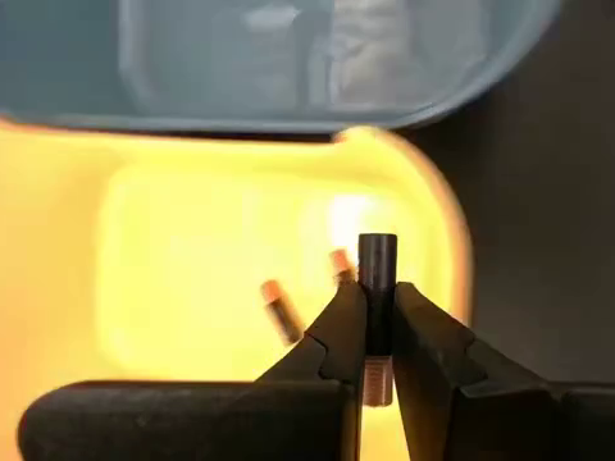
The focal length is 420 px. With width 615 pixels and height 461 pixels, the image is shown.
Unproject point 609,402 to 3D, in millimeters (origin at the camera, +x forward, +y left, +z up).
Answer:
(33, -26, -15)

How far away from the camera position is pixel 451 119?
0.759 feet

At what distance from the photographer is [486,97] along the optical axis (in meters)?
0.224

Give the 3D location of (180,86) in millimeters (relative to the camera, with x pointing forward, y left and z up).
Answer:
(290, 86, 98)

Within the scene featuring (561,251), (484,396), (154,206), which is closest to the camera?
(484,396)

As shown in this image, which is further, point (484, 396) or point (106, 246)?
point (106, 246)

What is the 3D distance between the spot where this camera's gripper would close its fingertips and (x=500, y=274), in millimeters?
153

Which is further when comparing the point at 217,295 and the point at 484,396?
the point at 217,295

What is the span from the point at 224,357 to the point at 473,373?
249mm

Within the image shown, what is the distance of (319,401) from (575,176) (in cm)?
23.1

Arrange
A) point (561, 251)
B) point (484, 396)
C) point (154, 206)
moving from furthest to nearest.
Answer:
point (154, 206), point (561, 251), point (484, 396)

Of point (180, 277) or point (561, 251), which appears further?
point (180, 277)

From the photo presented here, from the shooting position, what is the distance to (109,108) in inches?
11.70

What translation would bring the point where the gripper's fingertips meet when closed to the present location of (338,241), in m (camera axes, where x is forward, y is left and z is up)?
(0.147, -0.001, 0.013)

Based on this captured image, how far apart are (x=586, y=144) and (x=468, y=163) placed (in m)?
0.061

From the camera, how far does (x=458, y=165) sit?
23.2cm

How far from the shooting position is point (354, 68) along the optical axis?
24.8 cm

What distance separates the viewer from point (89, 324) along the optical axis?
0.305m

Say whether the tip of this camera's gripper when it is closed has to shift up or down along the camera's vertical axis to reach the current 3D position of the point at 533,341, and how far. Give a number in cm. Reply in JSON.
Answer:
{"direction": "down", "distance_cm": 4.3}

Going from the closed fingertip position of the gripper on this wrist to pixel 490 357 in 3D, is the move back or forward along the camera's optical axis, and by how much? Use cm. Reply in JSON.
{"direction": "back", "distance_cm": 4.4}

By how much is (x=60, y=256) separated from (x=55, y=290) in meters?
0.022

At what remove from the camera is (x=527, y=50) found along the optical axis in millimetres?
215

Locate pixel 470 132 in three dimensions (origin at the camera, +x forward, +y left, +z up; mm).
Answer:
(228, -93, 55)

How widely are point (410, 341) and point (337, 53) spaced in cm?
21.6

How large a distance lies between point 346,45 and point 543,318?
196mm

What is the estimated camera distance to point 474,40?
0.223 metres

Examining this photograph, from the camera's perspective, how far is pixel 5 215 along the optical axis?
9.87 inches
